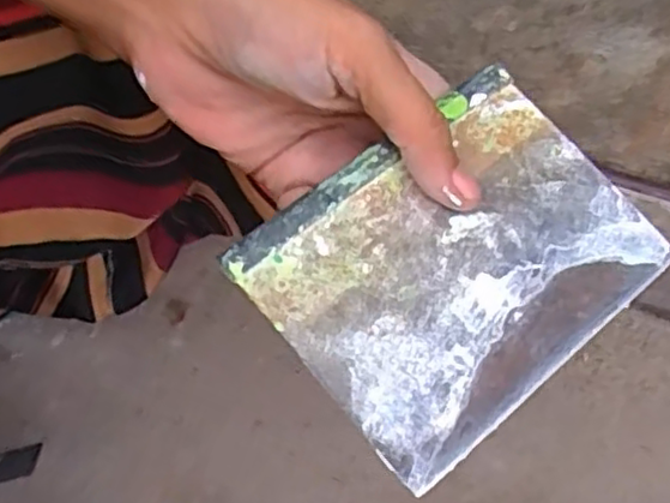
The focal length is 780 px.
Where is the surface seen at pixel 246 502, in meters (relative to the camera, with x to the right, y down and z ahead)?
(-0.065, 0.183, 0.566)

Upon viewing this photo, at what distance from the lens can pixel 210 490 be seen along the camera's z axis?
572mm

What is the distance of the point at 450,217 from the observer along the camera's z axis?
0.800 feet

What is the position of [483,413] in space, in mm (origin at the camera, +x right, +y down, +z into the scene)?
(43, 47, 222)

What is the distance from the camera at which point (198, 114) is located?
10.09 inches

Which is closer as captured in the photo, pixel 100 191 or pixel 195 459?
pixel 100 191

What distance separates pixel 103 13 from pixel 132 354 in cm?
40.6

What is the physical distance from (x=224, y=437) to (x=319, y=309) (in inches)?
15.28

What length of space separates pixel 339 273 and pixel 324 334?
0.78 inches

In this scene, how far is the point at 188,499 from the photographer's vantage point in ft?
1.871

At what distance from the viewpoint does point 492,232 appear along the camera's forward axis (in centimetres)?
24.4

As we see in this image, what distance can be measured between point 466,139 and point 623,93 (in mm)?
298

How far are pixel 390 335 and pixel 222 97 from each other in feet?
0.310

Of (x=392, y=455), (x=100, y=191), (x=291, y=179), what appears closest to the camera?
(x=392, y=455)

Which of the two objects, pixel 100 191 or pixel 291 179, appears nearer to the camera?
pixel 291 179

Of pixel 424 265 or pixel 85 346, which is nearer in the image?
pixel 424 265

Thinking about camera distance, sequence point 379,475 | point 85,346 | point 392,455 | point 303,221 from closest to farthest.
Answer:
point 392,455, point 303,221, point 379,475, point 85,346

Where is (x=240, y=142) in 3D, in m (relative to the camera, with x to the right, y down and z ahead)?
(-0.032, -0.036, 0.263)

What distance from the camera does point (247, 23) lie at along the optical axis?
22.9 cm

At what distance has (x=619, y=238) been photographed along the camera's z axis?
0.249 meters

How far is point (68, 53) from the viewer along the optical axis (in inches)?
14.23

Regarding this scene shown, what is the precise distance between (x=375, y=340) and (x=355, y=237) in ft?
0.108

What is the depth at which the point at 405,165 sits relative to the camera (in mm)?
245
